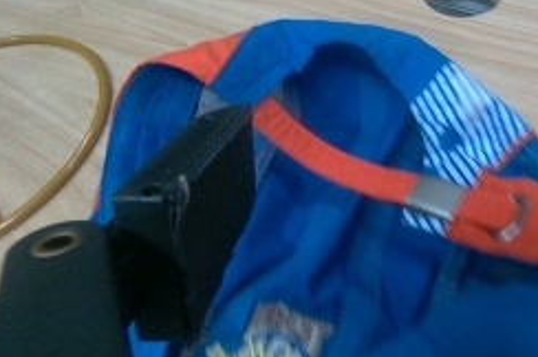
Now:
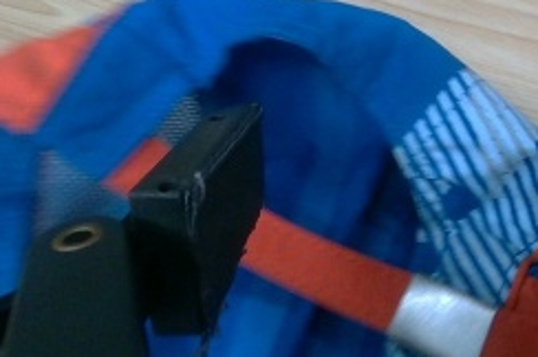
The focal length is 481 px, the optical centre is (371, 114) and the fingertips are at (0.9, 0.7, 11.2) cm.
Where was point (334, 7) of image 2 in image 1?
[376, 29]
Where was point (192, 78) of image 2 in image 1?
[291, 65]
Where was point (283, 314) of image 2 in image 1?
[338, 208]
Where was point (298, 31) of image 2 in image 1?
[356, 39]
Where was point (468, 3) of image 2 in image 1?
[464, 40]
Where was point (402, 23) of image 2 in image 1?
[418, 39]
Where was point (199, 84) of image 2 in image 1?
[295, 69]
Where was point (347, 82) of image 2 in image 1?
[383, 68]
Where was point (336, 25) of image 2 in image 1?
[377, 37]
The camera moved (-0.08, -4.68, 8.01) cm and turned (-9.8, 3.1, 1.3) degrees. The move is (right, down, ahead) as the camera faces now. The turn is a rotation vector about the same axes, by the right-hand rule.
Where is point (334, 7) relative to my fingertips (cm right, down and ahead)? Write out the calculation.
Match in image 1: (376, 29)
Lens distortion: small
With the camera's turn undone = (376, 29) rotated by (9.8, -3.1, -1.3) degrees = (347, -59)
Disparity in y = -59 - 7 = -66 px
Pixels from centre = -59 - 114 = -173 px
Depth = (focal length · move down - pixels from centre · move ahead) / disparity = (481 · (-4.68) - (-173) · 8.01) / (-66) = (-2251.08 - (-1385.73)) / (-66) = -865.35 / (-66) = 13.1 cm
Right of the camera = (x - centre x) · depth / focal length = (334 - 371) · 13.1 / 481 = -1.0 cm
Down from the camera = (y - centre y) · depth / focal length = (7 - 114) · 13.1 / 481 = -2.9 cm
From the fingertips = (right, down, depth) - fingertips = (-1.0, -2.9, 13.1) - (0.9, 0.7, 11.2) = (-1.9, -3.6, 1.9) cm
If I closed now, would that point be between the fingertips? no
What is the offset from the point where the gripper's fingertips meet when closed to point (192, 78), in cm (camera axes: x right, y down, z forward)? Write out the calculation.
Match in image 1: (291, 65)
Lens distortion: small
With the camera's turn undone = (291, 65) rotated by (9.8, -3.1, -1.3) degrees = (259, -19)
Disparity in y = -19 - 78 = -97 px
Pixels from centre = -19 - 114 = -133 px
Depth = (focal length · move down - pixels from centre · move ahead) / disparity = (481 · (-4.68) - (-133) · 8.01) / (-97) = (-2251.08 - (-1065.33)) / (-97) = -1185.75 / (-97) = 12.2 cm
Right of the camera = (x - centre x) · depth / focal length = (192 - 371) · 12.2 / 481 = -4.5 cm
Down from the camera = (y - centre y) · depth / focal length = (78 - 114) · 12.2 / 481 = -0.9 cm
From the fingertips = (right, down, depth) - fingertips = (-4.5, -0.9, 12.2) - (0.9, 0.7, 11.2) = (-5.4, -1.6, 1.0) cm
If I closed now, would that point be between the fingertips? no
